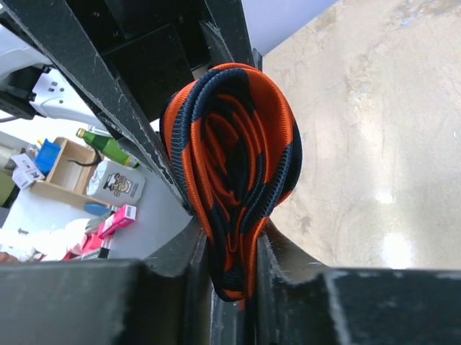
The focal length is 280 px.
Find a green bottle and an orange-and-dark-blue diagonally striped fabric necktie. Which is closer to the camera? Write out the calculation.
Green bottle: pixel (106, 145), depth: about 78.9 cm
Orange-and-dark-blue diagonally striped fabric necktie: pixel (229, 132), depth: about 10.6 cm
Compare the depths: 10.6 < 78.9
Answer: orange-and-dark-blue diagonally striped fabric necktie
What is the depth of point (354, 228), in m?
0.32
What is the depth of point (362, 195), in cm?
32.6
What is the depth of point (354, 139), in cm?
36.5
